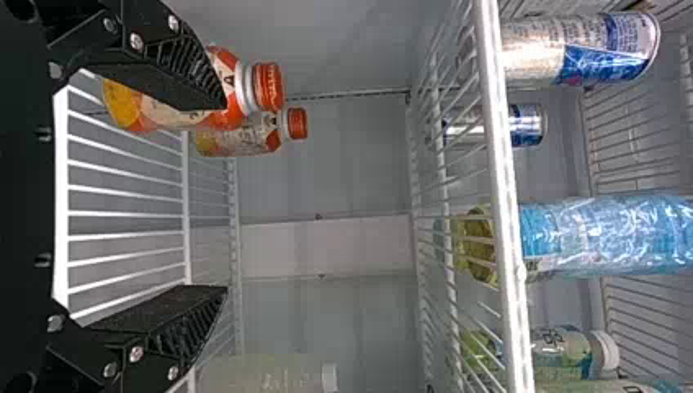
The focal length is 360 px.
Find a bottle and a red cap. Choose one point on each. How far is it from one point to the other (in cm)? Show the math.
Bottle: at (268, 126), depth ~ 40.2 cm
Red cap: at (268, 82), depth ~ 27.7 cm
Difference across the image ~ 3.1 cm
Depth difference = 40.2 - 27.7 = 12.5 cm
Total distance = sqrt(difference across the image**2 + depth difference**2) = sqrt(3.1**2 + 12.5**2) = 12.9 cm
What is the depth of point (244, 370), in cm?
39.2
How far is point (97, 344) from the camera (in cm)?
10.4
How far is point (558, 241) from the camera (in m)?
0.260
